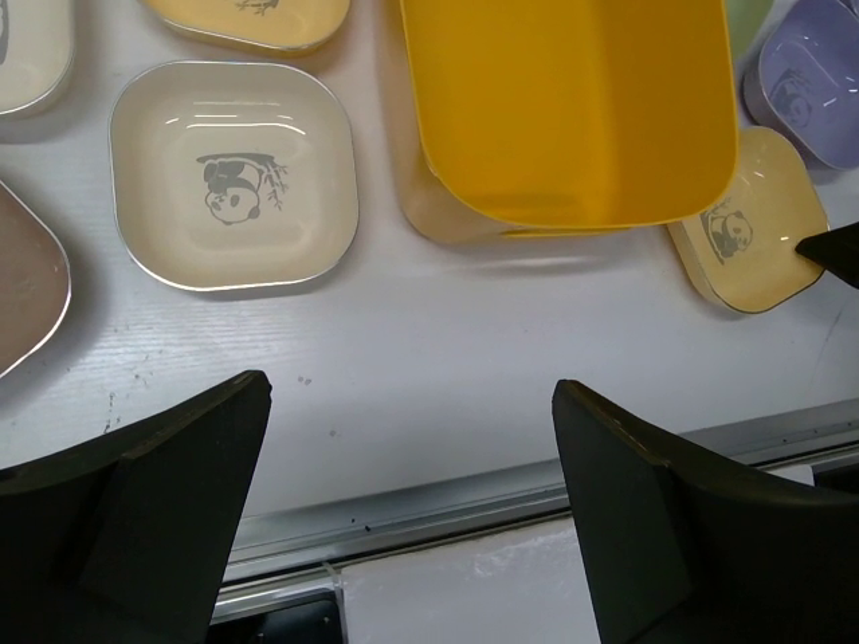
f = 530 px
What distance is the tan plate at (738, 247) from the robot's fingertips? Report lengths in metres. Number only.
0.425
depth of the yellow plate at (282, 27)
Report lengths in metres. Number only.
0.369
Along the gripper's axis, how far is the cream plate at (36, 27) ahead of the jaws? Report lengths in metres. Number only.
0.271
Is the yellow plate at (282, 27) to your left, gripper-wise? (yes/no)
yes
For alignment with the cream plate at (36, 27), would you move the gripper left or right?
left
